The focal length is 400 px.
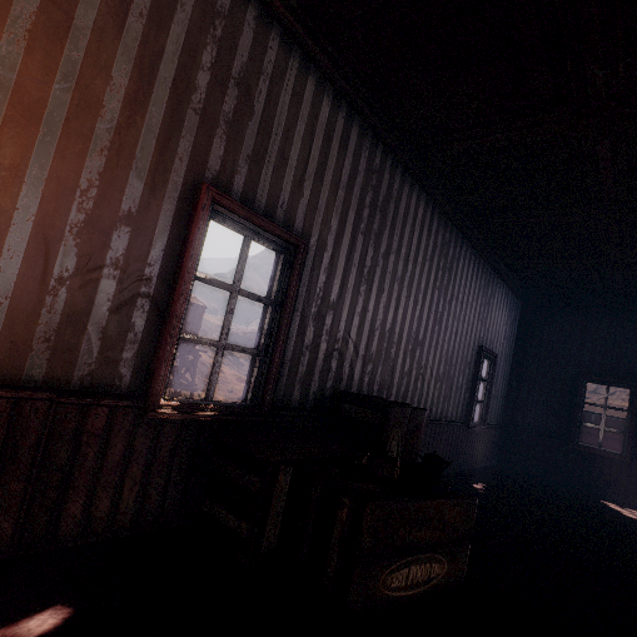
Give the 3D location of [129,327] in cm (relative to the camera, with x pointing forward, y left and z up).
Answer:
(249, 113, -6)

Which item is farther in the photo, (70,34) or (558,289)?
(558,289)

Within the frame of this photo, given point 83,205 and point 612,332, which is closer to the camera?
point 83,205

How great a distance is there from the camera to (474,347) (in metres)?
7.08

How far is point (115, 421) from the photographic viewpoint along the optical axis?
7.98ft

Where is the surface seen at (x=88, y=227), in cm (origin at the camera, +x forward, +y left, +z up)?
(229, 125, 50)

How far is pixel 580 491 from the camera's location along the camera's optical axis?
7331 mm

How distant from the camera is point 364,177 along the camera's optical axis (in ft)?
13.6

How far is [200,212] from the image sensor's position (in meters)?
2.69

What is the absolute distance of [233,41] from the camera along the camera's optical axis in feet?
9.43

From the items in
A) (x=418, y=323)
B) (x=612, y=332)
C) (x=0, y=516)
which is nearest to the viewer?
(x=0, y=516)

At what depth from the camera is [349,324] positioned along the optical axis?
4.17 meters

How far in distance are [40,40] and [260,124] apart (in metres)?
1.38

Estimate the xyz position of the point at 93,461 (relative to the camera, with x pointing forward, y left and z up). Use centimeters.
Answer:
(236, 129, -82)

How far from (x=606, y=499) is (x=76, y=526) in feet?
27.6

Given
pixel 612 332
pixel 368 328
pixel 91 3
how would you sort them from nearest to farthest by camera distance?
pixel 91 3 < pixel 368 328 < pixel 612 332

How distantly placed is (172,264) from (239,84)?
140 cm

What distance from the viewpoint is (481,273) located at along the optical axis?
6.97m

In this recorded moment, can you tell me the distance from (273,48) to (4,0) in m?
1.71

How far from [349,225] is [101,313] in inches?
96.0

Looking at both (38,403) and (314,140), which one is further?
(314,140)

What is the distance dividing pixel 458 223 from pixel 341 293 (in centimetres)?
282

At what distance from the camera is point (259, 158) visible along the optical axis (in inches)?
123
